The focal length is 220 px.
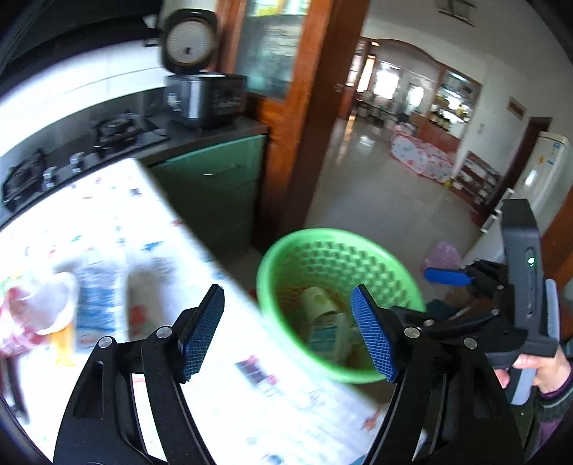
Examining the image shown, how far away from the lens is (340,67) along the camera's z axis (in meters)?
0.68

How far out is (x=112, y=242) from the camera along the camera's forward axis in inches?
10.18

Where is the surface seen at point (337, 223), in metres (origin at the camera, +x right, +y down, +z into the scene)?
(0.375, -0.062, 1.674)

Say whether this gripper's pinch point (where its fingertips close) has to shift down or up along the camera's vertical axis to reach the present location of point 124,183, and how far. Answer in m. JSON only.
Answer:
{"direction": "up", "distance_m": 0.135}

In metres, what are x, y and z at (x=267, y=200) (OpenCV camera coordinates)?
(-0.099, -0.144, 1.033)

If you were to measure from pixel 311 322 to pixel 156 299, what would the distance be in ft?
0.93

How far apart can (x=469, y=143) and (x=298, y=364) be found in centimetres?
421.6

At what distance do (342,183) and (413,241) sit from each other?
911 mm

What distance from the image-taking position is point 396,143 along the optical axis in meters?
3.12

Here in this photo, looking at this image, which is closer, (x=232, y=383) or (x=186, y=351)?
(x=186, y=351)

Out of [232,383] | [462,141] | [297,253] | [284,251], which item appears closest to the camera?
[232,383]

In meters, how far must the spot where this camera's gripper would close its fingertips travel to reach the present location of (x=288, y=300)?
0.34

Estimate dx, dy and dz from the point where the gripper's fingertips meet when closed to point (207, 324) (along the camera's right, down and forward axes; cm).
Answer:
(-3.6, 0.7, -4.2)

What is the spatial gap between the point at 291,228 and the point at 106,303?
1.08 metres

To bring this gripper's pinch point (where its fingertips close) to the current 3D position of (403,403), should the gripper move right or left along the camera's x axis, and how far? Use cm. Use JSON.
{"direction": "right", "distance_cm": 3.3}

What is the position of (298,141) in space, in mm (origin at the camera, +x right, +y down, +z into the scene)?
(40, -340, 787)

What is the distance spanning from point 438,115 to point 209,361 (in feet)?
16.15

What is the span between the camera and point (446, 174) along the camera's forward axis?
9.558 ft

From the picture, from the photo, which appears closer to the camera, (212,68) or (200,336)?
(200,336)

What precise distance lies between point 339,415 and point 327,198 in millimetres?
1827

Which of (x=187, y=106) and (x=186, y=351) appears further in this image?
(x=187, y=106)

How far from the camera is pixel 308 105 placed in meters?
0.69

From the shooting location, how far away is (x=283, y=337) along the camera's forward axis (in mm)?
221

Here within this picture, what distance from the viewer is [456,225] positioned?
2.15 meters

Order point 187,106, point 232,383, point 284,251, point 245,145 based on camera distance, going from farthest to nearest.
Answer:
point 245,145 > point 187,106 > point 284,251 > point 232,383

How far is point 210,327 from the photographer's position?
0.299ft

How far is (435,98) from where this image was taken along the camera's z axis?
3.06m
